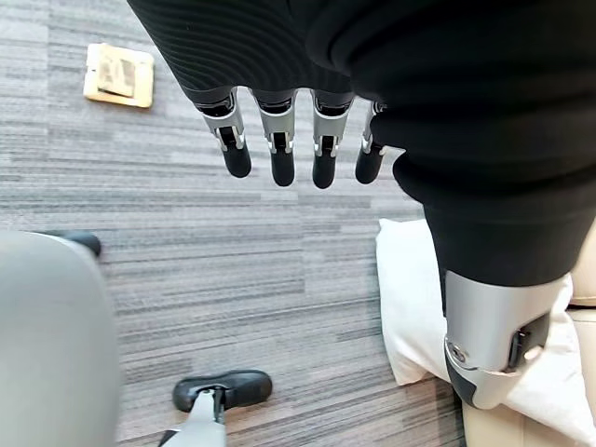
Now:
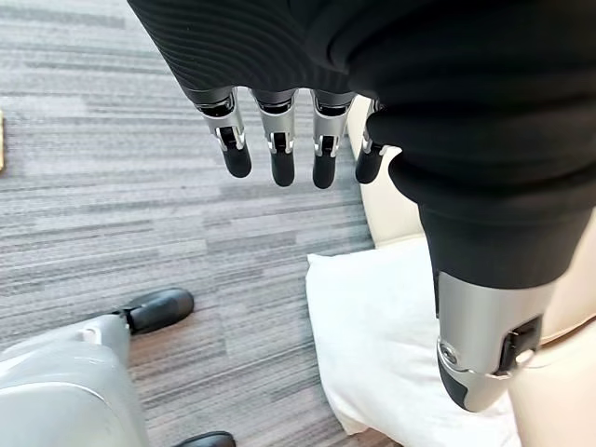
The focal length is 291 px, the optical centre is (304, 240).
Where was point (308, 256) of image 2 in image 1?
[380, 220]
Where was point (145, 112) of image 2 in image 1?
hidden
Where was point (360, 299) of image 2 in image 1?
hidden
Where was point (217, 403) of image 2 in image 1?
[294, 332]
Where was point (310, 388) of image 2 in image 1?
[370, 337]
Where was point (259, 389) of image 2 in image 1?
[328, 328]
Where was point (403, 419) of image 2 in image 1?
hidden
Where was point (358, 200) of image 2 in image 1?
hidden
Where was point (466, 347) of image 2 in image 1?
on the gripper
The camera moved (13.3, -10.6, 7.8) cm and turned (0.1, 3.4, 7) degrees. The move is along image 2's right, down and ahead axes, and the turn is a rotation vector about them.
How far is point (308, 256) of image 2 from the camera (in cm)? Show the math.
In image 1: (380, 220)
Lens distortion: small
Without the rotation = (380, 220) rotated by (-0.1, -3.4, -7) degrees = (359, 213)
Shift in x = 359 - 308 = 51 px
Pixels from centre = 359 - 304 = 55 px
Depth = (focal length * move right - pixels from centre * move ahead) / shift = (291 * 13.3 - 55 * 7.8) / 51 = (3870.3 - 429) / 51 = 3441.3 / 51 = 67.5 cm
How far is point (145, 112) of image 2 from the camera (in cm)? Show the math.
In image 1: hidden, so can't triangulate
Depth by eye ≈ 59.1 cm
